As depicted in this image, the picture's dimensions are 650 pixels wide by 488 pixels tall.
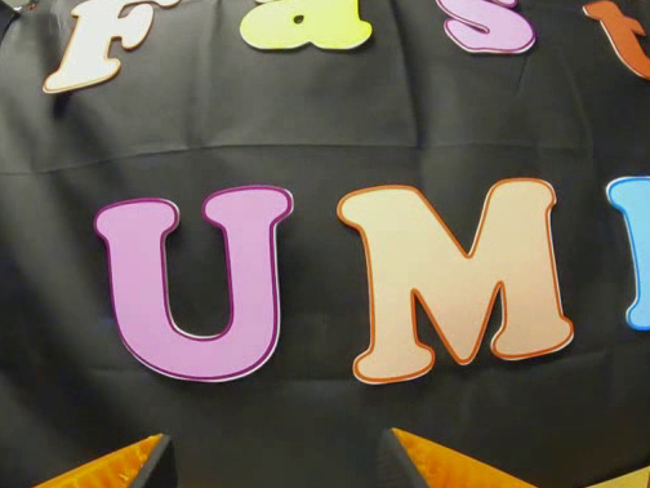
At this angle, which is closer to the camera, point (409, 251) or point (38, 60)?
point (409, 251)

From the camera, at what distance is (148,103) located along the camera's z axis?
23.83 inches

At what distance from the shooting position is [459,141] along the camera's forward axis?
0.575m

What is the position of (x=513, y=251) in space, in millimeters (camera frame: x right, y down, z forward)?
(259, 9, 522)

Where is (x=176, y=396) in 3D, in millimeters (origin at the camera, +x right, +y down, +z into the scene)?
(-214, 254, 536)

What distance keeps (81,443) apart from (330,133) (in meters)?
0.713

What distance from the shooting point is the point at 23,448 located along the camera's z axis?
51.1 cm

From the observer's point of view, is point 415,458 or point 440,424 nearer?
point 415,458

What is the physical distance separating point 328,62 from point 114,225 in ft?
1.468

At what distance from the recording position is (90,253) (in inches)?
21.68

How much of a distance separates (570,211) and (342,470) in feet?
1.791

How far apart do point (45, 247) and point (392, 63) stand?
661 millimetres

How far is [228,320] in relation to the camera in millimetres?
537

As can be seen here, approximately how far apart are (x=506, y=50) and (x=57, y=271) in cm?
88.0

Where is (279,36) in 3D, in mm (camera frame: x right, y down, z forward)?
(-71, -414, 638)

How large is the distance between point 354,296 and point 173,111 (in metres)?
0.429

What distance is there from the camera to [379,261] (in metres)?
0.532

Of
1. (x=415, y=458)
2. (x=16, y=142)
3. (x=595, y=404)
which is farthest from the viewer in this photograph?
(x=16, y=142)

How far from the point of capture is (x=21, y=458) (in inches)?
19.88

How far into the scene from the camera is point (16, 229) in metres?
0.554

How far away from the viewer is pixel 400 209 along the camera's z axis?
21.34 inches

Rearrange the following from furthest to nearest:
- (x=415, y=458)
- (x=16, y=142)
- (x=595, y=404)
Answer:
(x=16, y=142), (x=595, y=404), (x=415, y=458)

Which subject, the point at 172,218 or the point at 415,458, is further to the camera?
the point at 172,218
